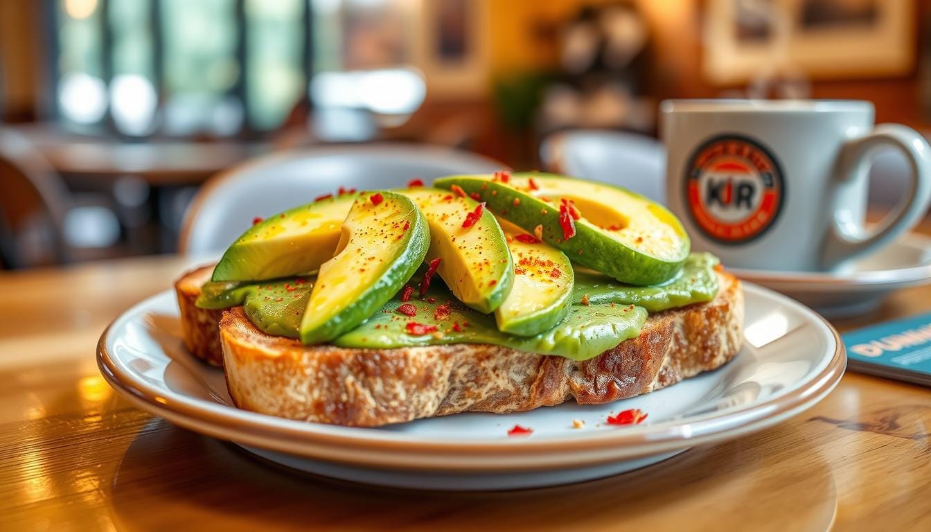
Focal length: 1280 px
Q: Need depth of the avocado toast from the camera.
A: 15.5 inches
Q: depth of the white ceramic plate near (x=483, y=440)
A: 12.9 inches
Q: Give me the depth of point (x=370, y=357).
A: 15.0 inches
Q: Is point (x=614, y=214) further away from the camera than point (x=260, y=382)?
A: yes
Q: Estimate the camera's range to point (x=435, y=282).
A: 16.8 inches
